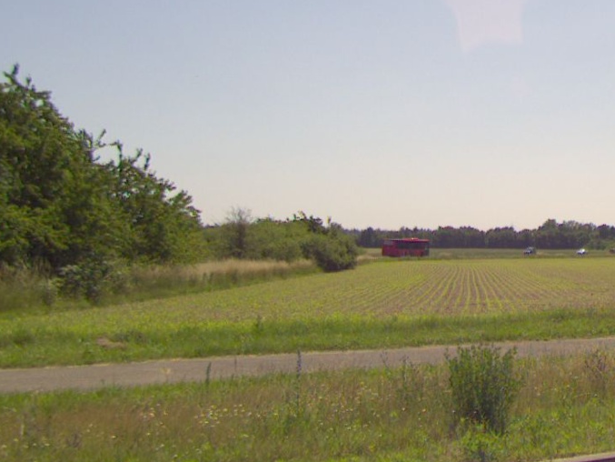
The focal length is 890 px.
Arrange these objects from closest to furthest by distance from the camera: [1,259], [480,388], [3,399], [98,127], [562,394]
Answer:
[480,388]
[562,394]
[3,399]
[1,259]
[98,127]

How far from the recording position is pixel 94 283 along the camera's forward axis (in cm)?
3238

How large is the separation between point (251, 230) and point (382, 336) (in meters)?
54.2

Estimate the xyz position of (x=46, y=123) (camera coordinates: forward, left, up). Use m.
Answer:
(35.67, 9.20, 3.81)

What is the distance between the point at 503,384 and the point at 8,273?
24.0 meters

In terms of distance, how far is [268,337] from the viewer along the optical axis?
49.1 ft

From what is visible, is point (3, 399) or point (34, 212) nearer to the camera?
point (3, 399)

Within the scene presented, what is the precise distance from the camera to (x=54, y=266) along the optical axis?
3171cm

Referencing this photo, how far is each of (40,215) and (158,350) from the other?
17341mm

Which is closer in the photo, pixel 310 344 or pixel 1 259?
pixel 310 344

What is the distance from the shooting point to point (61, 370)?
12.9 m

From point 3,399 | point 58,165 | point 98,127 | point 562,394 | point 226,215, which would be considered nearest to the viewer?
point 562,394

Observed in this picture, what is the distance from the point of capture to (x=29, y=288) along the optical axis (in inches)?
1112

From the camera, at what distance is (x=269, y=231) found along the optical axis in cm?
7703

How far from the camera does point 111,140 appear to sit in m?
43.3

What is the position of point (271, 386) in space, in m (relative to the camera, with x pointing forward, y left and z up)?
(9.18, 0.31, -1.48)

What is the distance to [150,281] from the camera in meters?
37.2

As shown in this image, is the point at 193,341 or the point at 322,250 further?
the point at 322,250

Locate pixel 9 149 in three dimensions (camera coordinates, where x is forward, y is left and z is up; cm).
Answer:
(3441, 1006, 275)

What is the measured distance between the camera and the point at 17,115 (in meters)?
36.1

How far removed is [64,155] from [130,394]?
938 inches

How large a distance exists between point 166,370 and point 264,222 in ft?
222

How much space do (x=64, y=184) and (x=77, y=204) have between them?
1627mm
